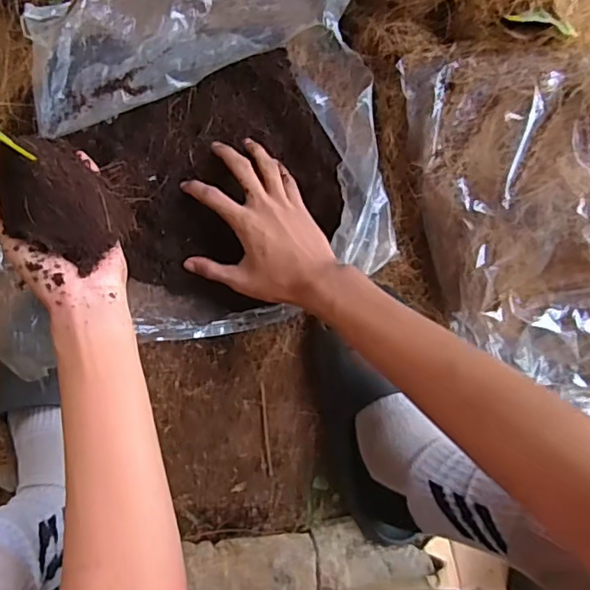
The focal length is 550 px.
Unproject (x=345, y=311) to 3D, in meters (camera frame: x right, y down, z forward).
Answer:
(0.036, 0.013, 0.479)

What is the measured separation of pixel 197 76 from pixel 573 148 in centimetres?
35.7

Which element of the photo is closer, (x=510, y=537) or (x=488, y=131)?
(x=510, y=537)

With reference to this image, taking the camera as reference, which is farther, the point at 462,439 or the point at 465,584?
the point at 465,584

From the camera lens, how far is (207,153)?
560 mm

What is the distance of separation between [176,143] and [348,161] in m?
0.176

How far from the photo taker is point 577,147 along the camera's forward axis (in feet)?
1.845

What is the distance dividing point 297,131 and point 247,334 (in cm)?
22.2

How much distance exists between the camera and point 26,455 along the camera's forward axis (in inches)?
19.02

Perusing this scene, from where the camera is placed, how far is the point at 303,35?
0.600m

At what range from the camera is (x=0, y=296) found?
49.5 cm

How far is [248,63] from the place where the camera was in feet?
1.818

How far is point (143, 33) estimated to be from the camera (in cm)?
54.6

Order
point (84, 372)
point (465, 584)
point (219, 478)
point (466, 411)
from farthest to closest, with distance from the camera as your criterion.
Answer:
point (465, 584) → point (219, 478) → point (466, 411) → point (84, 372)

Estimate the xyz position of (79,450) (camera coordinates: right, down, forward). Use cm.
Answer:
(-14.6, 10.3, 35.2)

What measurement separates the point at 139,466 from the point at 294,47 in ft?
1.526

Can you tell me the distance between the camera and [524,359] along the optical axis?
605 millimetres

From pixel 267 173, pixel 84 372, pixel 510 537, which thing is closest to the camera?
pixel 84 372

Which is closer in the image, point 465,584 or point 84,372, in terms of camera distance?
point 84,372

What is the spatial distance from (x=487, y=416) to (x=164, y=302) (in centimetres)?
31.8

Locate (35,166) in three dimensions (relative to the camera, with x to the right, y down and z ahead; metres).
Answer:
(-0.178, -0.089, 0.351)

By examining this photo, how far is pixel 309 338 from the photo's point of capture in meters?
0.626

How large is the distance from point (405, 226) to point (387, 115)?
0.120m
